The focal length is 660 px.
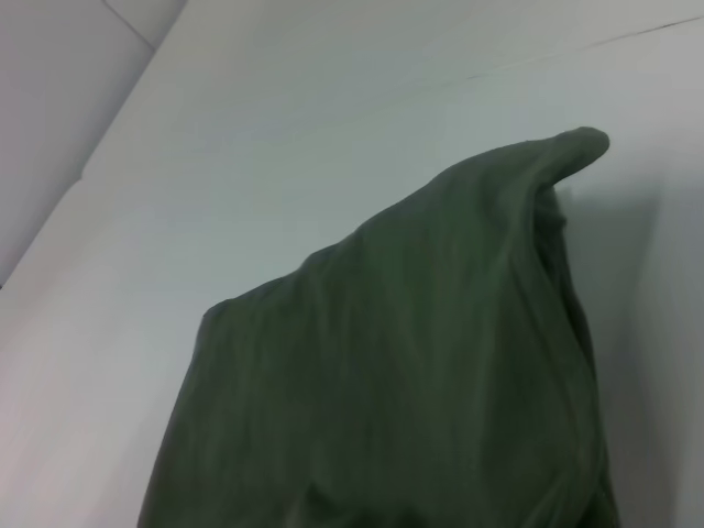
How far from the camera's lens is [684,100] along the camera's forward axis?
0.314m

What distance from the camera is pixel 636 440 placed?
239mm

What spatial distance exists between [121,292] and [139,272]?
23mm

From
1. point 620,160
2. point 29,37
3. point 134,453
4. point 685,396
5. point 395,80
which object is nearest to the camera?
point 685,396

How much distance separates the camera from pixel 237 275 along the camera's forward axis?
473 mm

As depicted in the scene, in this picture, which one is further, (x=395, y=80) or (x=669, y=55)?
(x=395, y=80)

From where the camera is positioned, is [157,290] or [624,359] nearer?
[624,359]

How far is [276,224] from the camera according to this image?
0.479 meters

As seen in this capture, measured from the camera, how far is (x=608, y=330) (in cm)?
26.8

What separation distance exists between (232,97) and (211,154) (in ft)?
0.270

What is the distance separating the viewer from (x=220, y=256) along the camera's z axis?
19.85 inches

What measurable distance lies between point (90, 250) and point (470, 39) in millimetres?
438

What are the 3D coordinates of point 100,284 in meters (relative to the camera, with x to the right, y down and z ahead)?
(-0.237, 0.016, 0.618)

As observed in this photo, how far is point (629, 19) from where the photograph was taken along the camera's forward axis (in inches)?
14.61

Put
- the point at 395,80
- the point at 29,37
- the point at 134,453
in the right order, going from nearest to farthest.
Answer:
the point at 134,453 → the point at 395,80 → the point at 29,37

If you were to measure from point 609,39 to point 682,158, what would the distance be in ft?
0.367

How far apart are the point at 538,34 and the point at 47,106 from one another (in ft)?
2.235

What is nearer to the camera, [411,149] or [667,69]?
[667,69]

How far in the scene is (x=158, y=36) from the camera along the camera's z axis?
0.979 meters

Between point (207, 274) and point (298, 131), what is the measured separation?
0.457 feet

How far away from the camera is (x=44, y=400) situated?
550 millimetres

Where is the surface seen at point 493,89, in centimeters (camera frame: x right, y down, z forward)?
(8.3, -10.9, 41.2)

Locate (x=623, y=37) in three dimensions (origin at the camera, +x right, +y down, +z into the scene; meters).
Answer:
(0.146, -0.126, 0.370)
